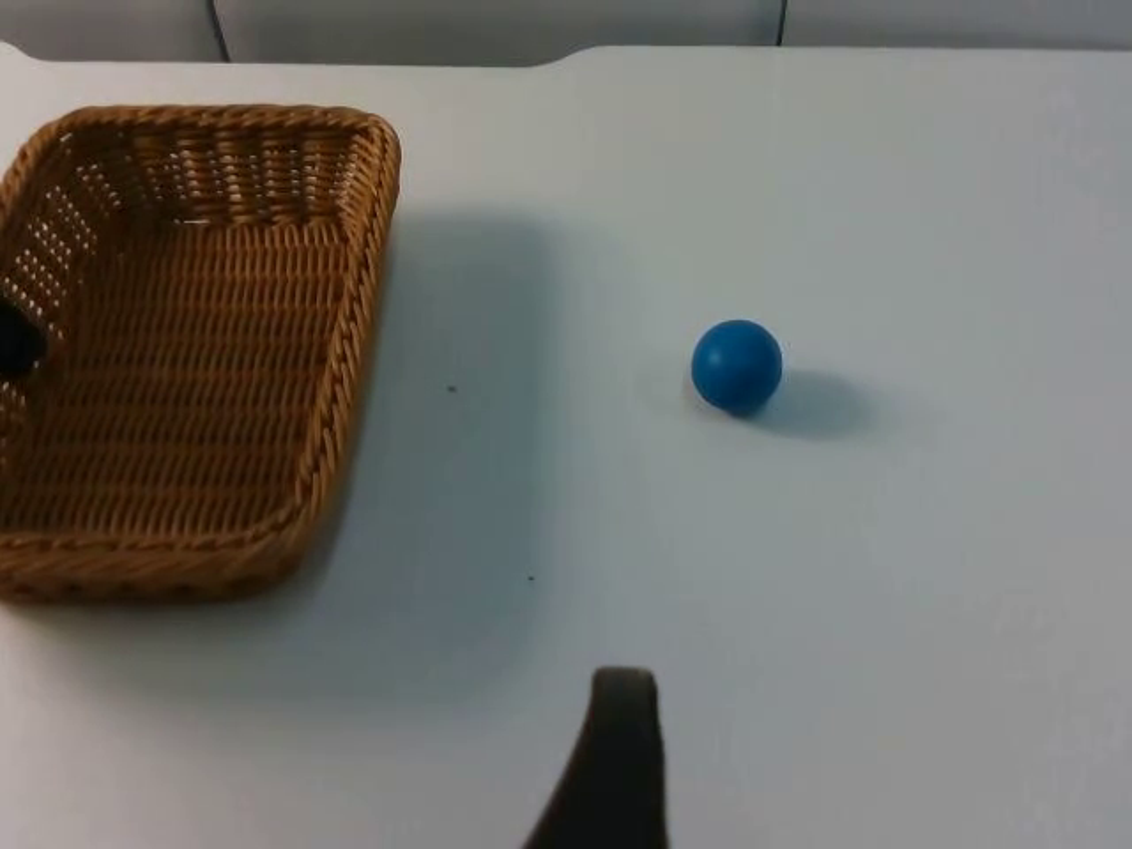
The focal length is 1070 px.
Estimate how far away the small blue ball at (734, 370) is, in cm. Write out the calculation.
True size ≈ 4.4 cm
Endpoints: (716, 408), (758, 324)
Size in pixels = √((758 − 716)² + (408 − 324)²) = 94 px
Distance = focal length × true size ÷ size in pixels = 1070 × 4.4 ÷ 94 = 50.1 cm
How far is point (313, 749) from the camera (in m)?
0.416
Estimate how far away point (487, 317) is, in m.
0.574
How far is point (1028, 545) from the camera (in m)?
0.471
